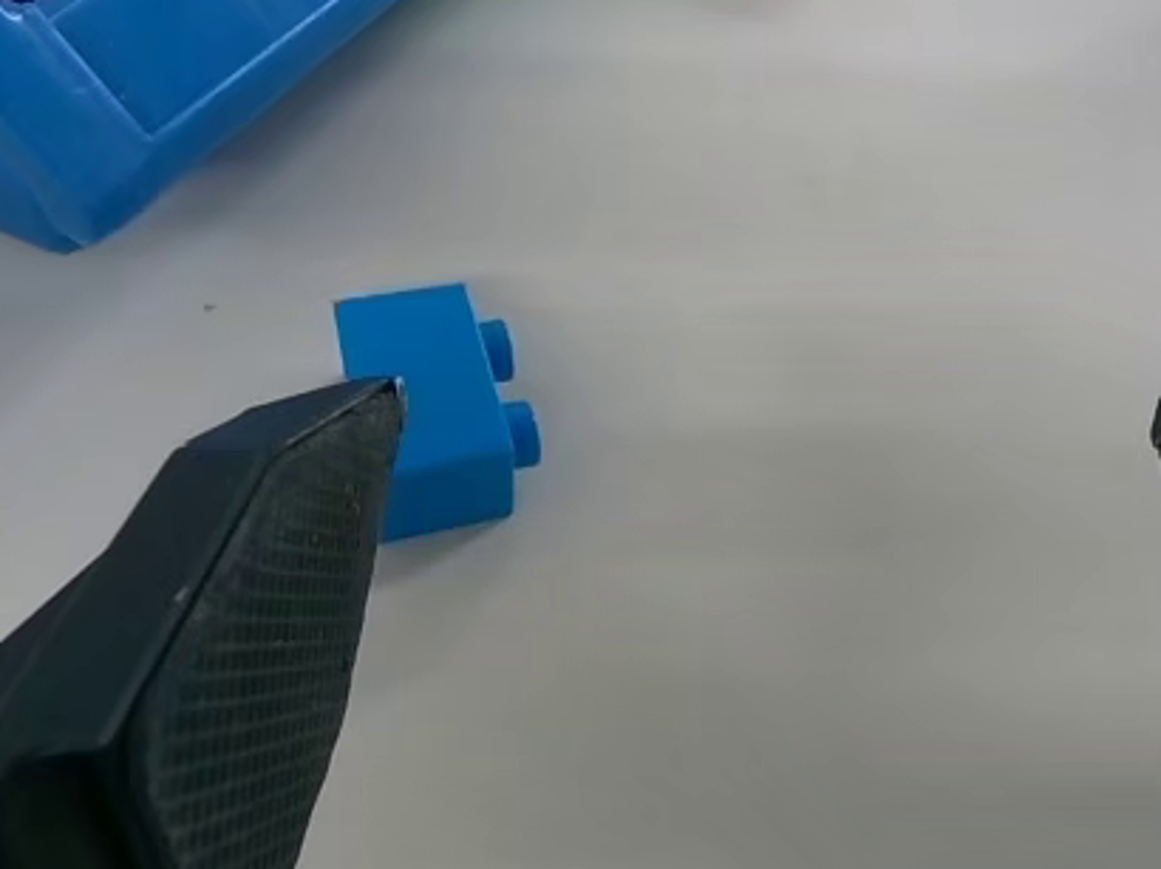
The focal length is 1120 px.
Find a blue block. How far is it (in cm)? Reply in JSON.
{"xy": [437, 403], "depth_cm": 14.6}
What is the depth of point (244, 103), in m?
0.164
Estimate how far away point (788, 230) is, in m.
0.203
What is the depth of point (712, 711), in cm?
14.0
